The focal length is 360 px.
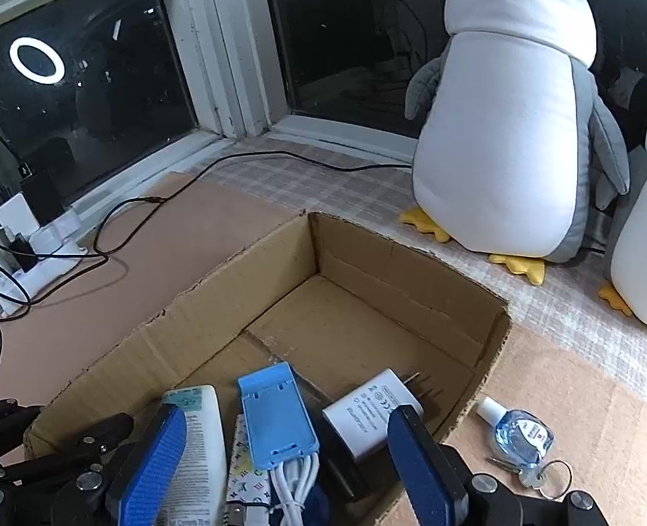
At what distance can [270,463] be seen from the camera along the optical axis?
160mm

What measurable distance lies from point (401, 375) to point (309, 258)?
0.119 meters

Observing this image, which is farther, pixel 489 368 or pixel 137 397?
pixel 137 397

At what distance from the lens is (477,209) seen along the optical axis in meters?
0.282

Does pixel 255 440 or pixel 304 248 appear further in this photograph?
pixel 304 248

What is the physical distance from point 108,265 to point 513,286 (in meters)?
0.415

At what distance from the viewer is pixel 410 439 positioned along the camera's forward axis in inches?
3.49

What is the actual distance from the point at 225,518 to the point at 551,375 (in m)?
0.234

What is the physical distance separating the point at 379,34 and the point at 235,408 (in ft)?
1.477

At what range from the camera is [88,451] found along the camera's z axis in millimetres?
145

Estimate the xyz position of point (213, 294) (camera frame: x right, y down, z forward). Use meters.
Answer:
(-0.074, 0.020, 0.233)

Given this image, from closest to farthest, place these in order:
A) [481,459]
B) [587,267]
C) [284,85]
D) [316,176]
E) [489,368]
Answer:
[489,368], [481,459], [587,267], [316,176], [284,85]

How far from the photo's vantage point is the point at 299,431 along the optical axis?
0.176 meters

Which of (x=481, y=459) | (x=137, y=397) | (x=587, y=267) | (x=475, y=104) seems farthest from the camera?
(x=587, y=267)

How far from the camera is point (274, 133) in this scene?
568 millimetres

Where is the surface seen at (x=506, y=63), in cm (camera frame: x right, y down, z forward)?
(14.0, -15.4, 21.6)

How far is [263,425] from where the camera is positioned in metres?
0.184

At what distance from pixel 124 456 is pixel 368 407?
0.139 metres

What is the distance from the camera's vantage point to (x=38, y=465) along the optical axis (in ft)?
0.377

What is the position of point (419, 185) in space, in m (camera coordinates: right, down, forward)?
(0.093, -0.075, 0.334)

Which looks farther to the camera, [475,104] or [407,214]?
[407,214]

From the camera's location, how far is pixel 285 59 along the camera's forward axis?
20.22 inches

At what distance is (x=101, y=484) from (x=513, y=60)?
32.0 centimetres
